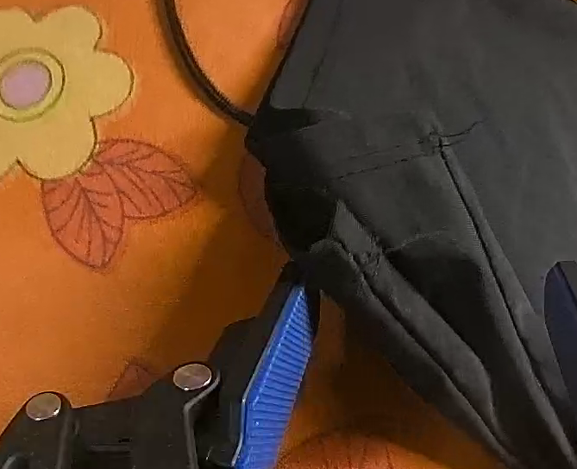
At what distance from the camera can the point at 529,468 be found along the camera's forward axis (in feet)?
0.452

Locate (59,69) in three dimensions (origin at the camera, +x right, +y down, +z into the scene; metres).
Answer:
(-0.073, -0.046, 0.147)

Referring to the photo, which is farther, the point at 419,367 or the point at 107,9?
the point at 107,9

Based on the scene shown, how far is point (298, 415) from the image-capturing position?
13.4cm

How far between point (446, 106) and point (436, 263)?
0.252ft

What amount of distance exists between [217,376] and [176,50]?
113mm

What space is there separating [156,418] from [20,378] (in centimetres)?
6.4

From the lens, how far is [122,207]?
140 mm

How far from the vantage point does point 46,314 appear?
125 millimetres

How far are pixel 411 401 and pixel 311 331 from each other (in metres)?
0.046

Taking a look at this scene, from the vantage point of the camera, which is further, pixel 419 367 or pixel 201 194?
pixel 201 194

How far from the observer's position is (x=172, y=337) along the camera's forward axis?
0.133 m

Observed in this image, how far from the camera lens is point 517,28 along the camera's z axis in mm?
209

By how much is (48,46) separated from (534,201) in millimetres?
175

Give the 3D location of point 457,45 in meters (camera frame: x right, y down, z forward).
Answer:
(0.067, -0.076, 0.195)

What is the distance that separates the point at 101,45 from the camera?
154 mm

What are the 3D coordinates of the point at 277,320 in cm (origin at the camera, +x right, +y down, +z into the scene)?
(-0.3, 1.6, 10.0)

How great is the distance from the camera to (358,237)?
12.6 cm

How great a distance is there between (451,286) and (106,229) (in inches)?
3.61

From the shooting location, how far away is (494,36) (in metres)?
0.203
